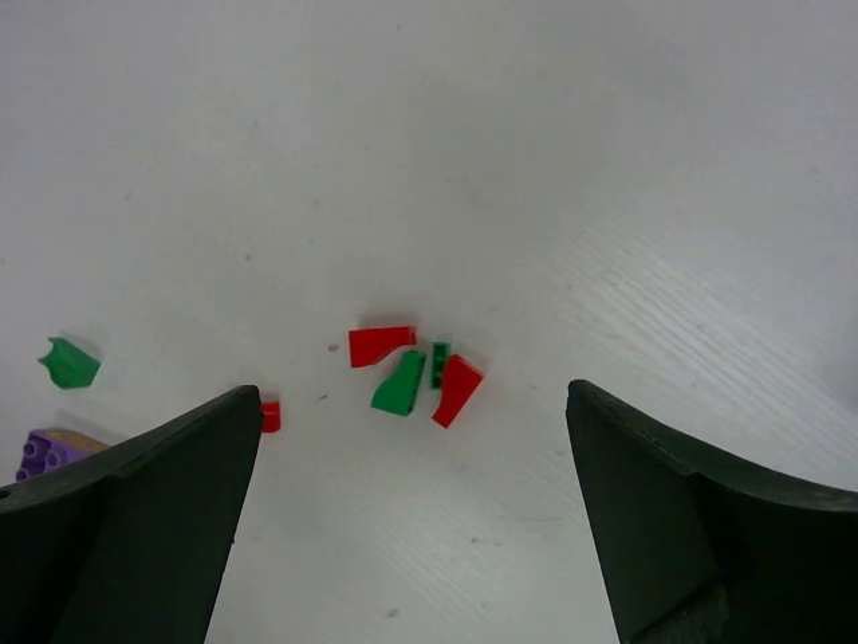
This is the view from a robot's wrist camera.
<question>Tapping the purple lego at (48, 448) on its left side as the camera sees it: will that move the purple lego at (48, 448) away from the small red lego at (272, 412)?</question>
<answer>no</answer>
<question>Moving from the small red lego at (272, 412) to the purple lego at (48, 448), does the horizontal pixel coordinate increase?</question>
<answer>no</answer>
